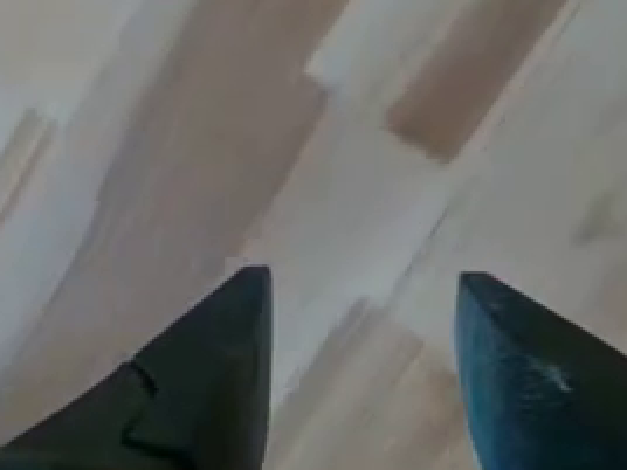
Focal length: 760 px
1. Depth reading at the point at (550, 167)?
Approximately 18.9 cm.
2. How far off is the point at (64, 206) from whoever took this picture?
Close to 20.4 cm.
3. What's the 3D distance the point at (97, 139) to the point at (176, 242)?
approx 3.5 cm
